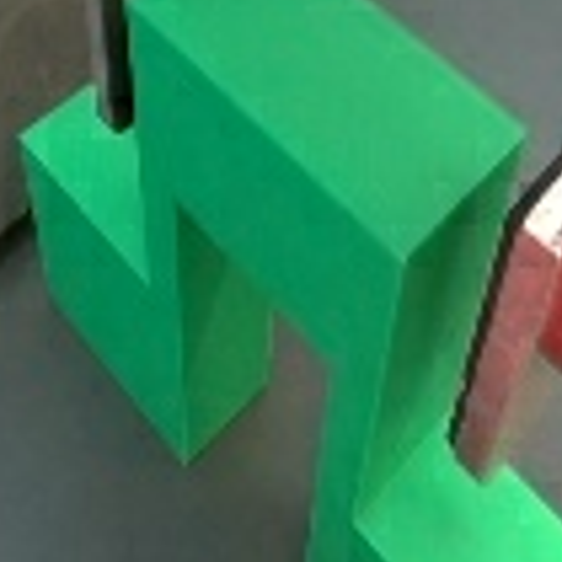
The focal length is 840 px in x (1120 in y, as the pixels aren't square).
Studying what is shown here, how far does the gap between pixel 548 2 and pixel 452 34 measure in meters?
0.042

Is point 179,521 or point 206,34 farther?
point 179,521

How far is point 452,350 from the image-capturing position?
154 mm

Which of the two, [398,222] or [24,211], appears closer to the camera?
[398,222]

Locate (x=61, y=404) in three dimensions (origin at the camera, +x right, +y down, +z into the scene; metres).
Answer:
(-0.059, 0.025, 0.222)

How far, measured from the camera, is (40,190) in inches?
8.29

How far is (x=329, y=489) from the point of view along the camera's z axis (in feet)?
0.527

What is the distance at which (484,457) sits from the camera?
0.138 m

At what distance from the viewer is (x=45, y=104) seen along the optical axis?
24.7 cm

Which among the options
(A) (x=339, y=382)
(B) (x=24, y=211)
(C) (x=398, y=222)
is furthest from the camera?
(B) (x=24, y=211)

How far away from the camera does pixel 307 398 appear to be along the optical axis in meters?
0.227

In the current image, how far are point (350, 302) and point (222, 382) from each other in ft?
0.275

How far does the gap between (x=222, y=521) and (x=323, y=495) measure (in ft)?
0.170

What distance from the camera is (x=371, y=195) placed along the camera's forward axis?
0.405ft

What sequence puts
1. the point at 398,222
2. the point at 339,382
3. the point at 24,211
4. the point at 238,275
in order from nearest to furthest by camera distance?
the point at 398,222 < the point at 339,382 < the point at 238,275 < the point at 24,211

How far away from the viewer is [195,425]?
207 mm

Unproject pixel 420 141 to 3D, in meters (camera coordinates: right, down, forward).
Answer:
(0.021, -0.015, 0.130)

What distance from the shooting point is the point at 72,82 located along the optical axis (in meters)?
0.252

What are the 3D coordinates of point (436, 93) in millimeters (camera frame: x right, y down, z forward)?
(24, -22, 136)

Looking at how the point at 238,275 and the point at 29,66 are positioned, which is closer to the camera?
the point at 238,275

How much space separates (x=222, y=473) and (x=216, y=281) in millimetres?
46

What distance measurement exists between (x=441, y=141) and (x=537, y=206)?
2.0 cm

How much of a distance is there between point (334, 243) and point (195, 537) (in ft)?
0.319
